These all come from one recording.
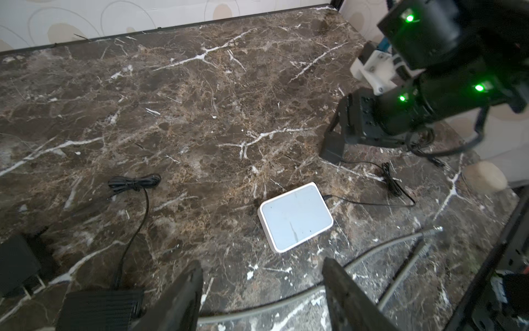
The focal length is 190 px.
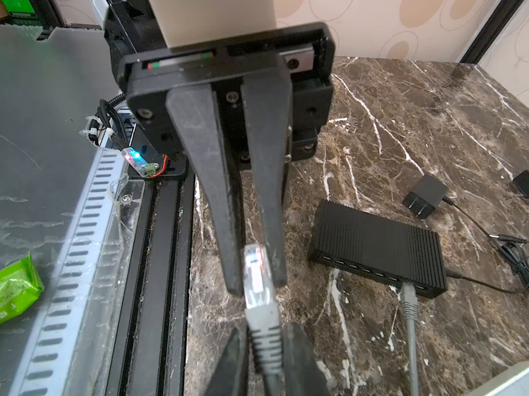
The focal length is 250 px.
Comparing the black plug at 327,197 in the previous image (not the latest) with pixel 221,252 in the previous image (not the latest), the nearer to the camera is pixel 221,252 in the previous image (not the latest).
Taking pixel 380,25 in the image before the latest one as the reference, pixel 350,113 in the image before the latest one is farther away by 0.078 meters.
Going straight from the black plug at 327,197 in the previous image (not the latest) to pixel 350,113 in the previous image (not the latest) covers 0.137 meters.
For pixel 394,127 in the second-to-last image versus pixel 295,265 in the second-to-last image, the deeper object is pixel 295,265 in the second-to-last image.
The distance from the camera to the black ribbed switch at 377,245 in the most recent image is 0.272 meters.
